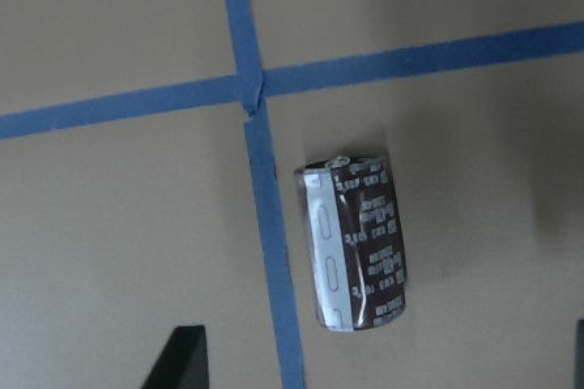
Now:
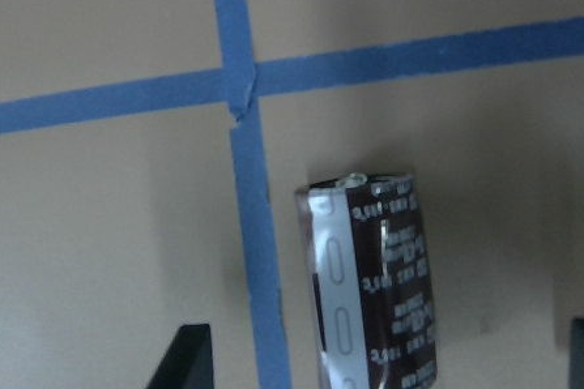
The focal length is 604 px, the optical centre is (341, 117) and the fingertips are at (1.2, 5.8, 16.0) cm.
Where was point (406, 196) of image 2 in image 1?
[378, 173]
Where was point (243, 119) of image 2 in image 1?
[254, 115]
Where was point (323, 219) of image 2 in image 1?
[314, 192]
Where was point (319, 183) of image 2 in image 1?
[312, 164]
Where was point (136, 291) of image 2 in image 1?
[174, 252]
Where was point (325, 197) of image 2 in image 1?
[316, 175]
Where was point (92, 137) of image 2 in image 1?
[134, 131]
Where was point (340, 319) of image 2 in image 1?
[329, 265]
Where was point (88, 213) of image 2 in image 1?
[133, 191]
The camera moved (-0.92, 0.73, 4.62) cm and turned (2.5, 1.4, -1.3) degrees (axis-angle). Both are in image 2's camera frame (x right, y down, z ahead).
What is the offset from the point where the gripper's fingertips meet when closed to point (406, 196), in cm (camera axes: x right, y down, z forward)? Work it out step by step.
In image 1: (378, 173)
Lens distortion: small
With the camera's turn undone = (378, 173) rotated by (-2.5, -1.4, 1.3) degrees = (362, 200)
Shift in x = 362 - 406 = -44 px
Pixels from centre = 362 - 341 = 21 px
Depth = (focal length * move right - pixels from centre * move ahead) / shift = (604 * (-0.92) - 21 * 4.62) / (-44) = (-555.68 - 97.02) / (-44) = -652.7 / (-44) = 14.8 cm
Right of the camera = (x - centre x) * depth / focal length = (406 - 341) * 14.8 / 604 = 1.6 cm
Down from the camera = (y - centre y) * depth / focal length = (196 - 117) * 14.8 / 604 = 1.9 cm
Offset = (right, down, depth) - fingertips = (1.6, 1.9, 14.8) - (1.2, 5.8, 16.0) = (0.4, -3.9, -1.2) cm
Is that point where the fingertips would close? no
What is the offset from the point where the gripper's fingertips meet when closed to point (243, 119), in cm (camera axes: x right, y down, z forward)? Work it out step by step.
In image 1: (254, 115)
Lens distortion: small
With the camera's turn undone = (254, 115) rotated by (-2.5, -1.4, 1.3) degrees = (239, 139)
Shift in y = 139 - 119 = 20 px
Pixels from centre = 139 - 117 = 22 px
Depth = (focal length * move down - pixels from centre * move ahead) / shift = (604 * 0.73 - 22 * 4.62) / 20 = (440.92 - 101.64) / 20 = 339.28 / 20 = 17.0 cm
Right of the camera = (x - centre x) * depth / focal length = (243 - 341) * 17.0 / 604 = -2.8 cm
Down from the camera = (y - centre y) * depth / focal length = (119 - 117) * 17.0 / 604 = 0.1 cm
Offset = (right, down, depth) - fingertips = (-2.8, 0.1, 17.0) - (1.2, 5.8, 16.0) = (-4.0, -5.7, 1.0) cm
Is that point where the fingertips would close? no
